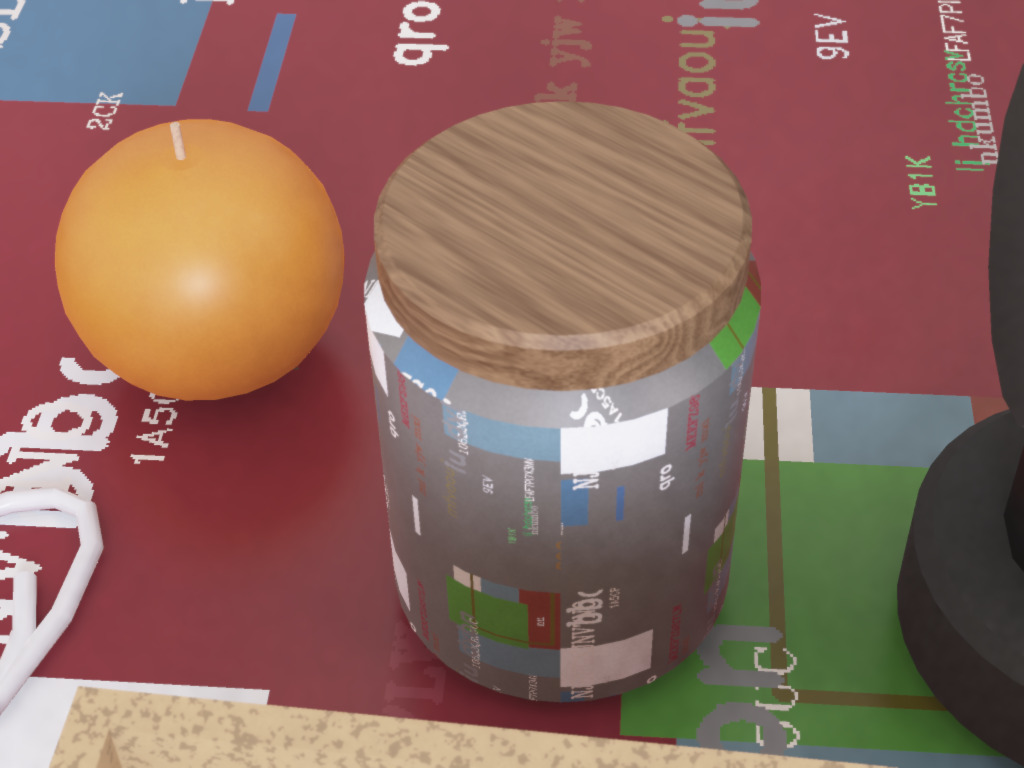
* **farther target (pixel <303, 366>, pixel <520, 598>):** pixel <303, 366>
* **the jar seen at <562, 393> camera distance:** 332mm
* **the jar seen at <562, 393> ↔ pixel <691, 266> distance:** 35mm
